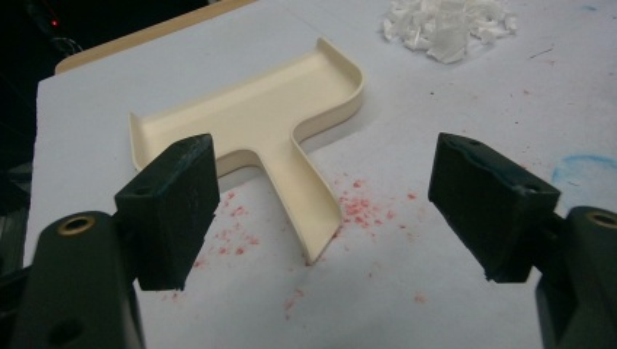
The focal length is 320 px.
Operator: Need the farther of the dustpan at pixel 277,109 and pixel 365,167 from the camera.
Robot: the dustpan at pixel 277,109
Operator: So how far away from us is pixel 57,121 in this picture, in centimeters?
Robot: around 28.6 cm
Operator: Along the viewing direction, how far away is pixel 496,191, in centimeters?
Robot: around 7.9 cm
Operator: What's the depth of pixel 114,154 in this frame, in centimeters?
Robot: around 24.5 cm
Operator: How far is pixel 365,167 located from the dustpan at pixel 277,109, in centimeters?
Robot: around 9.2 cm
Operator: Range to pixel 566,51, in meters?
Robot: around 0.246 m
